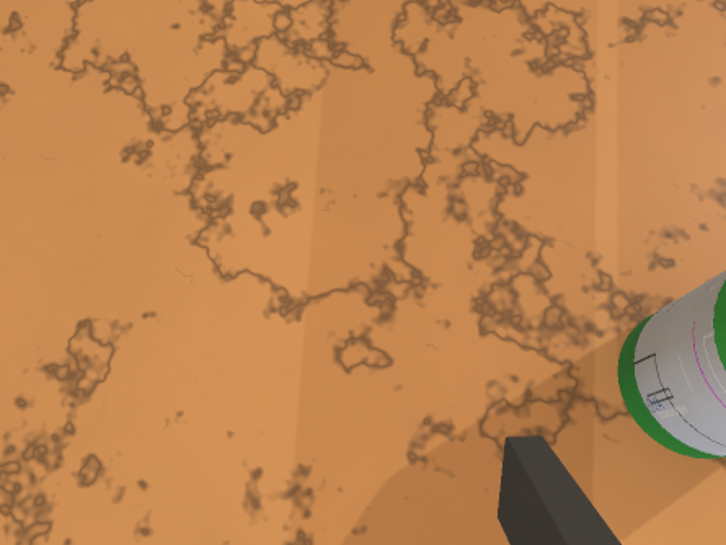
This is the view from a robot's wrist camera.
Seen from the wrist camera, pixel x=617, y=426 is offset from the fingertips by 11.6 cm right.
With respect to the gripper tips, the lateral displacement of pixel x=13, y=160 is 7.9 cm left.
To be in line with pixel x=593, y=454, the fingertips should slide 10.7 cm right.
